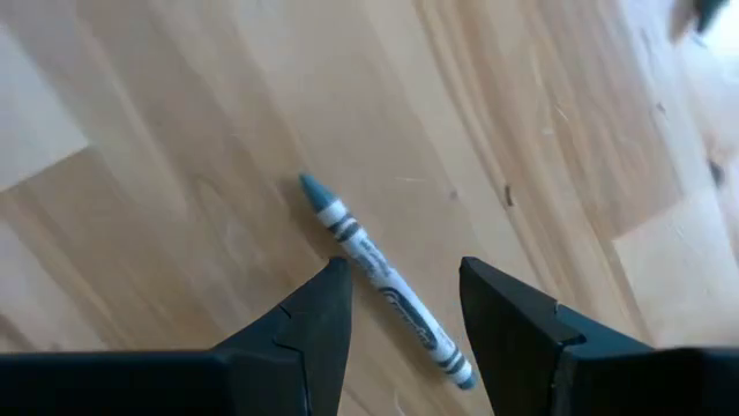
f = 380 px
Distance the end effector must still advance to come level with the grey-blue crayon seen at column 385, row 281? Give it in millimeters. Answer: 10
